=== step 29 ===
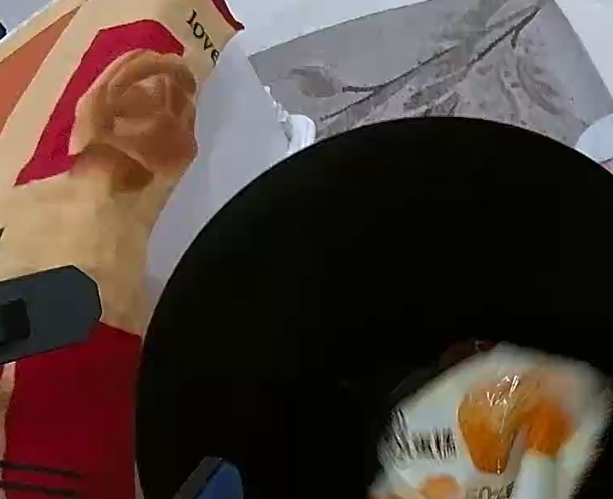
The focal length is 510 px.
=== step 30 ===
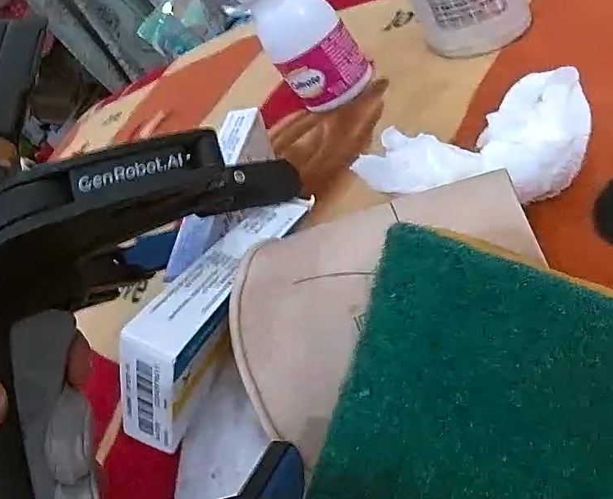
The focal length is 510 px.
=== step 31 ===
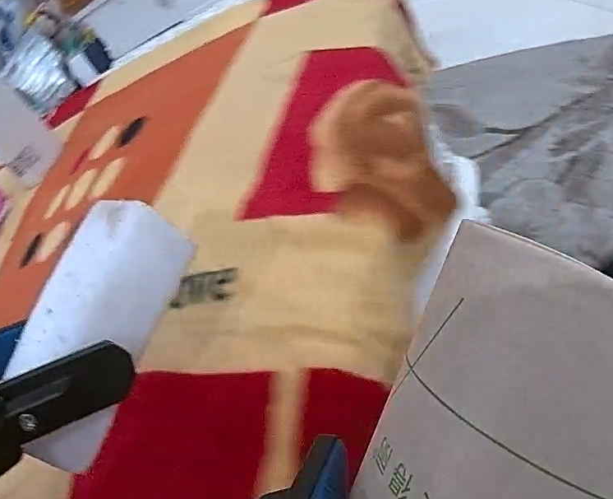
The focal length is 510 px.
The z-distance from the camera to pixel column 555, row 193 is 750 millimetres.
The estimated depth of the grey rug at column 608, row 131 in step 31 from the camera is 772 millimetres.
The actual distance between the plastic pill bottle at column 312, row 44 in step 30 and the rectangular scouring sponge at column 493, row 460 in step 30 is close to 261 millimetres.
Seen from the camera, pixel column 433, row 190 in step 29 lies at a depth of 213 millimetres.
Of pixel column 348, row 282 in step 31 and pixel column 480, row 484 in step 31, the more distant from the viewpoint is pixel column 348, row 282 in step 31.
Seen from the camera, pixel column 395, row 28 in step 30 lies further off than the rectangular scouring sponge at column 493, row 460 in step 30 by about 257 millimetres.
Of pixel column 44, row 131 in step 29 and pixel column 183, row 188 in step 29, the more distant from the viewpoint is pixel column 183, row 188 in step 29.
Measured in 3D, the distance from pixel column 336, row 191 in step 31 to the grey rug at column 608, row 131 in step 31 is 757 millimetres.
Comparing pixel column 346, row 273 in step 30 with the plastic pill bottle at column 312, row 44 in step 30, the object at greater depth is the plastic pill bottle at column 312, row 44 in step 30.
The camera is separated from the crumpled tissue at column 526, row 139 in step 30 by 158 millimetres.
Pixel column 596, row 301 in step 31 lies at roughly 64 millimetres from the camera.
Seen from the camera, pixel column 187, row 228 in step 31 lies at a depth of 283 millimetres.
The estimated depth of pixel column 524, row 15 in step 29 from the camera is 919 millimetres.
